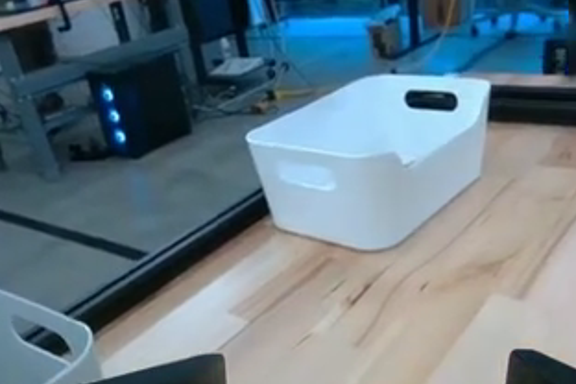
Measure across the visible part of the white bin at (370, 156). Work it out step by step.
Actual size ≈ 20.4 cm
Edge pixels: (266, 201), (485, 124)
Size in pixels = √((485 − 266)² + (201 − 124)²) = 232 px
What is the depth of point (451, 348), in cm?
35.3
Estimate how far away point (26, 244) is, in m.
2.515
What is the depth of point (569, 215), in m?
0.468
